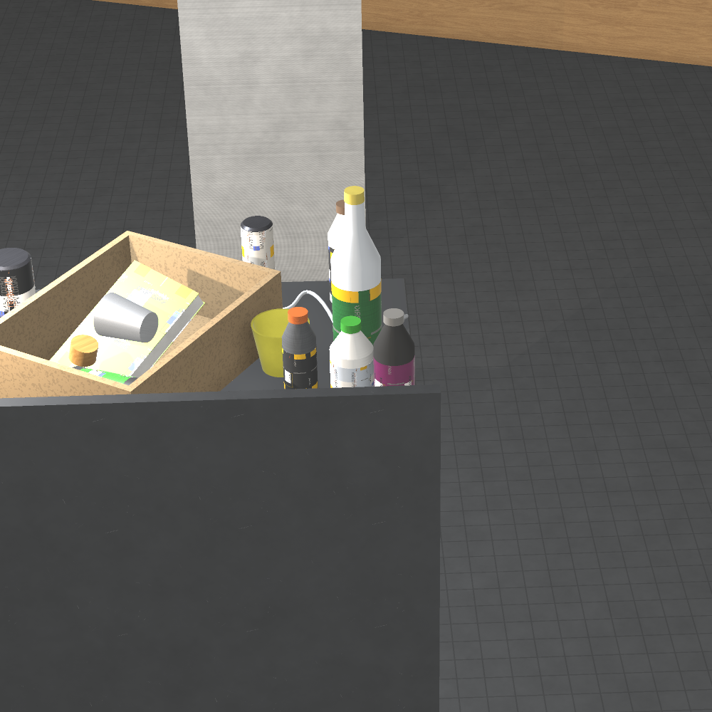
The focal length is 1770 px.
The camera sees the cylinder at x=83, y=350 at a depth of 2.63 m.
The cylinder at x=83, y=350 lies at a distance from the bottle at x=299, y=352 of about 0.32 m.
Measured from the camera, the farther of point x=285, y=273 and point x=279, y=374 is point x=285, y=273.
The distance between the lens and the bottle at x=299, y=352 is 2.64 m.
Looking through the camera, point x=545, y=194 is about 4.87 m away.
Of the pair point x=139, y=229 and point x=355, y=339, the one farther out is point x=139, y=229.
